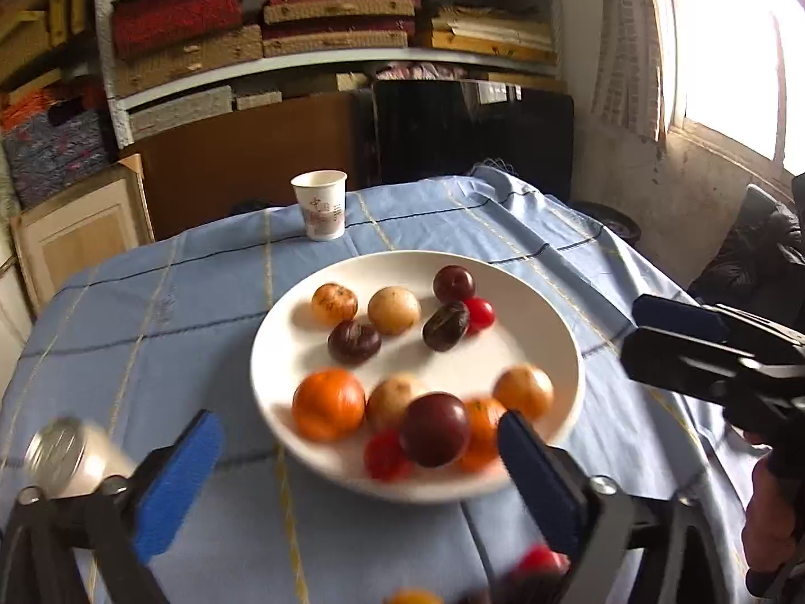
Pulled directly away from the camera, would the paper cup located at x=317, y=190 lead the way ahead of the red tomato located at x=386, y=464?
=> yes
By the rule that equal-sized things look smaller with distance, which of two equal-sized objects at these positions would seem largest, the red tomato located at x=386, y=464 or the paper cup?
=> the red tomato
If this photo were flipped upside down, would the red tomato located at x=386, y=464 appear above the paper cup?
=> yes
